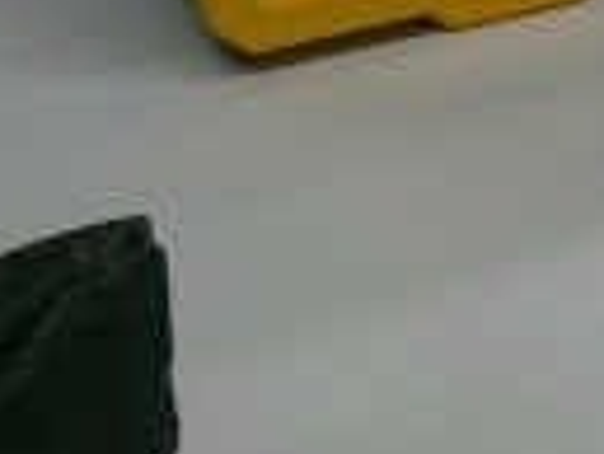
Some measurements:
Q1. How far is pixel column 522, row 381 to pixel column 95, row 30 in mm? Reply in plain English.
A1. As the crow flies, pixel column 522, row 381 to pixel column 95, row 30 is 216 mm.

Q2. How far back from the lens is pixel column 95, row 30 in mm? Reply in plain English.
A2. The depth of pixel column 95, row 30 is 374 mm.

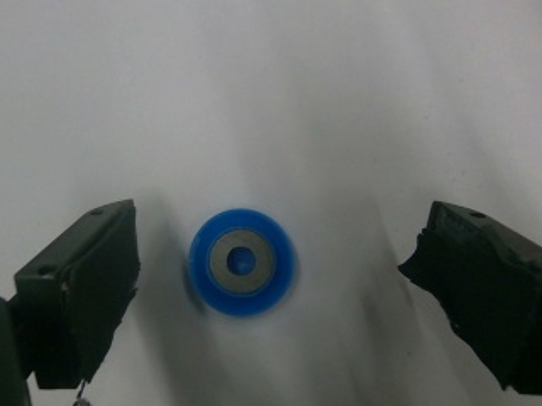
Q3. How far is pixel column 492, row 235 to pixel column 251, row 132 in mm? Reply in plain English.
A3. As the crow flies, pixel column 492, row 235 to pixel column 251, row 132 is 70 mm.

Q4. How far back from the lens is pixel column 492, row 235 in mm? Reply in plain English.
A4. The depth of pixel column 492, row 235 is 74 mm.

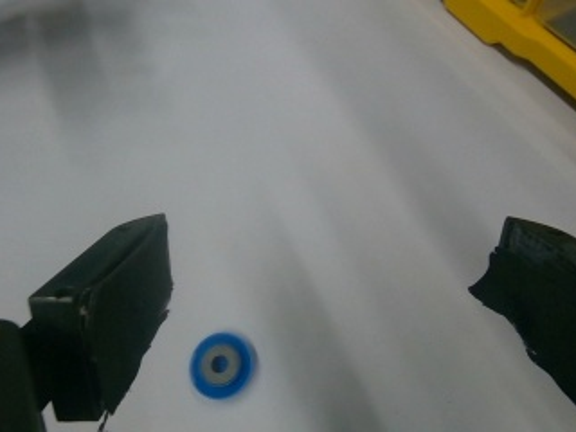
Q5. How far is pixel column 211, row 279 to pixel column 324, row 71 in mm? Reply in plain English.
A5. As the crow flies, pixel column 211, row 279 to pixel column 324, row 71 is 166 mm.

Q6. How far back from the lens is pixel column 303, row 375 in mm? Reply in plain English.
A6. The depth of pixel column 303, row 375 is 181 mm.

